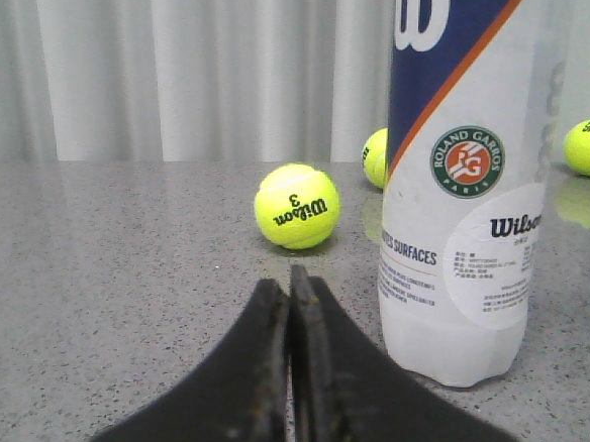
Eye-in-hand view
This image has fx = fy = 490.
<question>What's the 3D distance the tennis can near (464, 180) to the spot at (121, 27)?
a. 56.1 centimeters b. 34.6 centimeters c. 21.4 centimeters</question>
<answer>a</answer>
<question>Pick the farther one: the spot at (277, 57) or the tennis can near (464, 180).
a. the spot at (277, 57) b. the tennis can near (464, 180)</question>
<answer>a</answer>
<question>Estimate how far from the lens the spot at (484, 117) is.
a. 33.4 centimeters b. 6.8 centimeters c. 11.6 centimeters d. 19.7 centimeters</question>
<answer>d</answer>
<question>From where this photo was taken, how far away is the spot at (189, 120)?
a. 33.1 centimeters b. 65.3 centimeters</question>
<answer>b</answer>
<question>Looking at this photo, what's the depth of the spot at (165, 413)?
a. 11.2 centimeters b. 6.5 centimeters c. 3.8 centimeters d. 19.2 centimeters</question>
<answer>b</answer>
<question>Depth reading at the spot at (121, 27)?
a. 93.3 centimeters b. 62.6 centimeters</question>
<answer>b</answer>
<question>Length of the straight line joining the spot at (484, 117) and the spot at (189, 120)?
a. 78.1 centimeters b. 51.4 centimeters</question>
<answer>b</answer>
